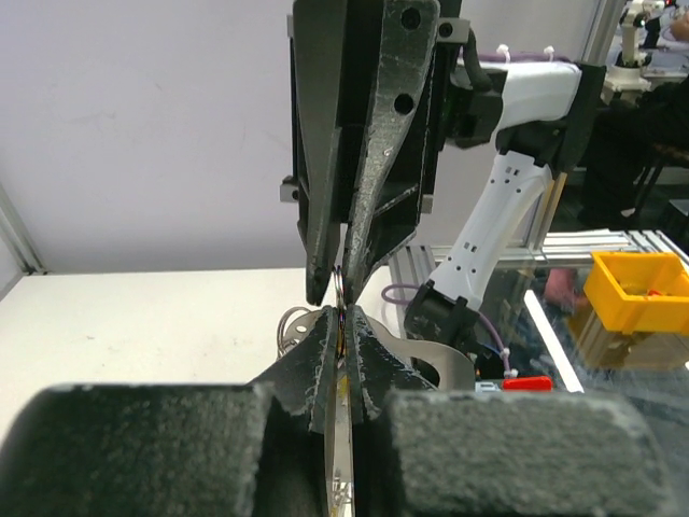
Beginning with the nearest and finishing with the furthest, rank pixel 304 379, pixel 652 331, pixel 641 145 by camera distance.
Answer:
pixel 304 379 → pixel 652 331 → pixel 641 145

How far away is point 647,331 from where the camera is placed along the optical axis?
656mm

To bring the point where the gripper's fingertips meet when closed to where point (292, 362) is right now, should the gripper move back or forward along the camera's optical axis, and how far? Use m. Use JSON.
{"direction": "back", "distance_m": 0.057}

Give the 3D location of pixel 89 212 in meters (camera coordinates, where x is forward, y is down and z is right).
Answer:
(0.783, -0.094, -0.478)

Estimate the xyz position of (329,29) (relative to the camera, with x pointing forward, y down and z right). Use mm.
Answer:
(163, -91, -6)

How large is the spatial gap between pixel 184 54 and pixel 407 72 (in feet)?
1.872

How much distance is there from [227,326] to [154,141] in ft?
1.083

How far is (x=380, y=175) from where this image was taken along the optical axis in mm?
155

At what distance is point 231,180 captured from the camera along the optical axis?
2.427 ft

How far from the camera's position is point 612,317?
65.0cm

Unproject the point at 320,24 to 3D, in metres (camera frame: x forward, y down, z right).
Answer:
(0.163, -0.093, -0.010)

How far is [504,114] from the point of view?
1.190 ft

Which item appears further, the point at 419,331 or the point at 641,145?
the point at 641,145

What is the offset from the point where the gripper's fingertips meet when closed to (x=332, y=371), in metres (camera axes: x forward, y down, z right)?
(-0.060, 0.005, -0.003)

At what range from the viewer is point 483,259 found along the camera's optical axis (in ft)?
1.652

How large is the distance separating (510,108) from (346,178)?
263mm

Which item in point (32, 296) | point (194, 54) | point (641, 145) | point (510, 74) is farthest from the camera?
point (641, 145)

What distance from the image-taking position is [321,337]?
109 mm

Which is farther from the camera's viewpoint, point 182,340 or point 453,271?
point 182,340

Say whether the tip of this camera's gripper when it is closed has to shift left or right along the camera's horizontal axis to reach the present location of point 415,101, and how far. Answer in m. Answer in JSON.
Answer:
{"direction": "right", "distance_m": 0.027}

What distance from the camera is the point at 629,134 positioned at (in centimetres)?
167.1

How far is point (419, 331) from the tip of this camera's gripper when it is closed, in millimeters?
396

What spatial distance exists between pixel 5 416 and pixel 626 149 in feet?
6.921

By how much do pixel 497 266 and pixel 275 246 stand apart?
0.430 m

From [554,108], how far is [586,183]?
6.126ft

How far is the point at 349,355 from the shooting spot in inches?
3.87

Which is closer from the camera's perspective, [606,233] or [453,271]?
[453,271]
